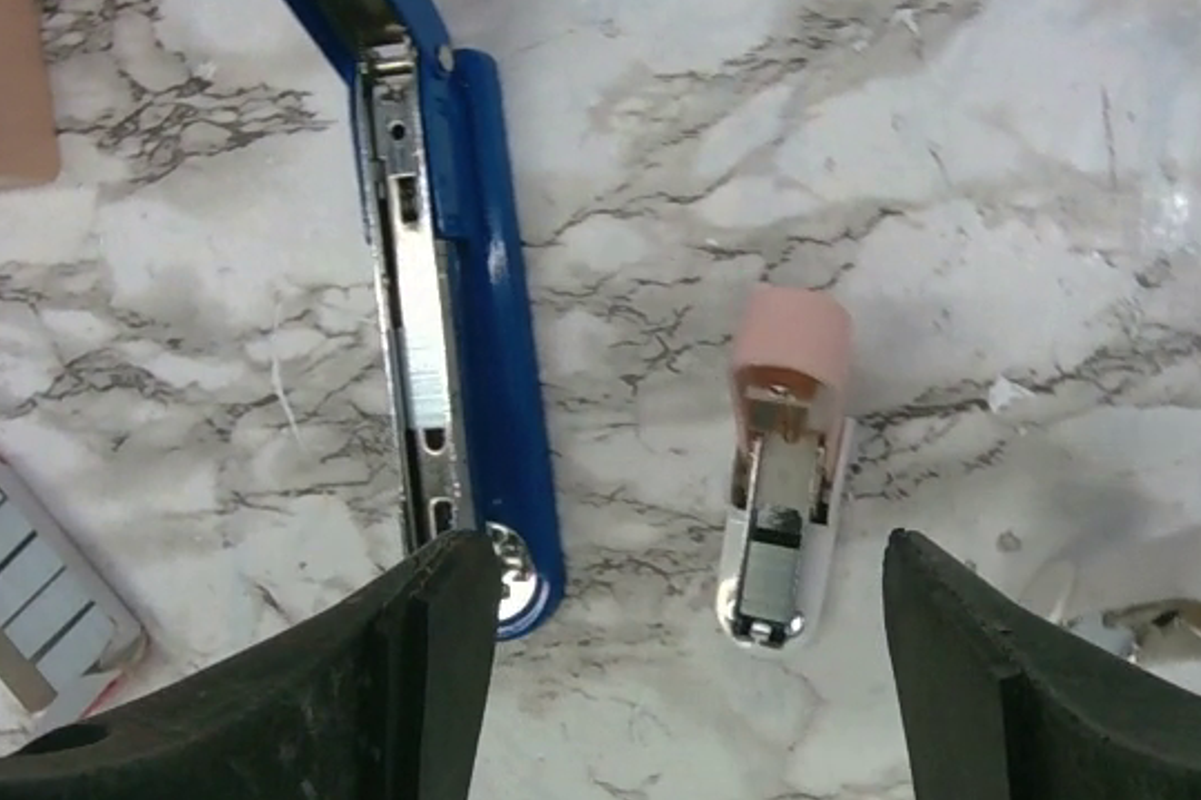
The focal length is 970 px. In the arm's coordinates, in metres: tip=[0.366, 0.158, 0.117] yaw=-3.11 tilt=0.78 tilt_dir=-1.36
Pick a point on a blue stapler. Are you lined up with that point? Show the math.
Blue stapler: pixel (428, 241)
Going straight down, the gripper lands at: (760, 471)
Offset right in the picture ≈ -0.075 m
Offset up in the picture ≈ 0.053 m
Picture right, in the arm's axes = (cos(yaw), sin(yaw)) = (cos(-3.11), sin(-3.11)) = (-1.000, -0.032)
Picture up, in the arm's axes = (-sin(yaw), cos(yaw)) = (0.032, -1.000)
Move = offset right × picture right + offset up × picture up = -0.075 × (-1.000, -0.032) + 0.053 × (0.032, -1.000) = (0.077, -0.051) m
Target = tip + move = (0.366, 0.158) + (0.077, -0.051) = (0.443, 0.107) m
Length of the move = √(0.077² + (-0.051)²) = 0.092 m
Lined up (within 0.02 m)? 0.092 ≥ 0.02, so no
